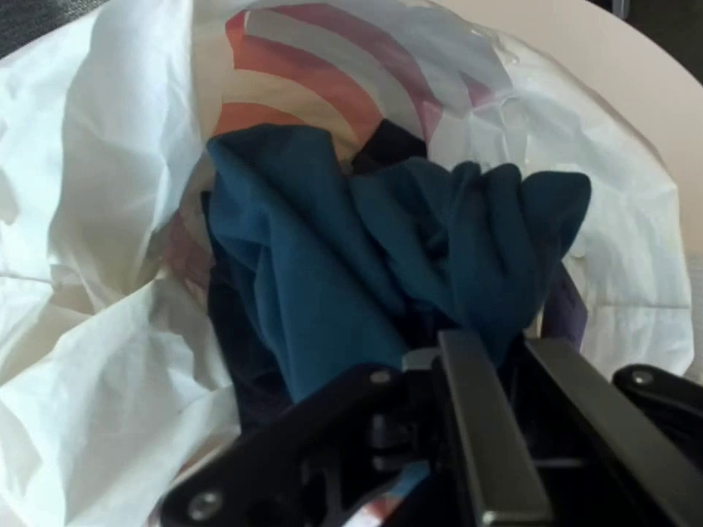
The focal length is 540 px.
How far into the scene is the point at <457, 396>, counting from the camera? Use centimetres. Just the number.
10.4
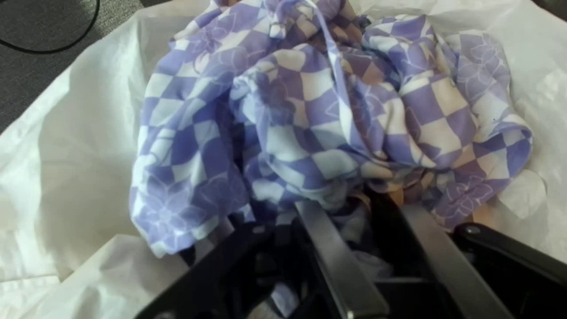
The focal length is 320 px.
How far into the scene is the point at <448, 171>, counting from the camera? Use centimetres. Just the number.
14.6
